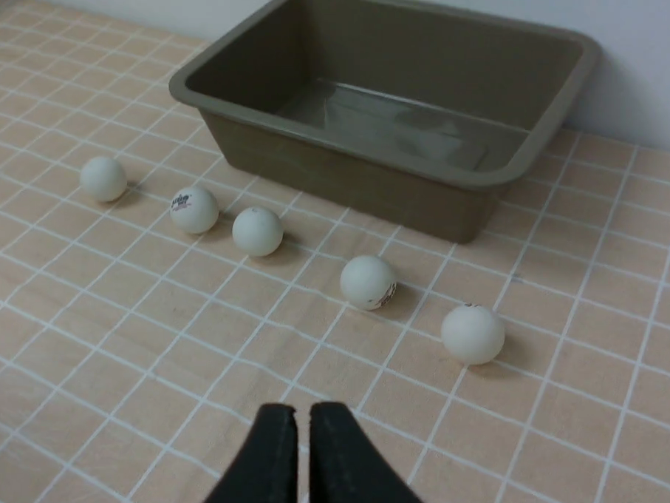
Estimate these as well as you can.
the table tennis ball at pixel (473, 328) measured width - 3.9 centimetres
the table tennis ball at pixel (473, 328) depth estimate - 42.4 centimetres
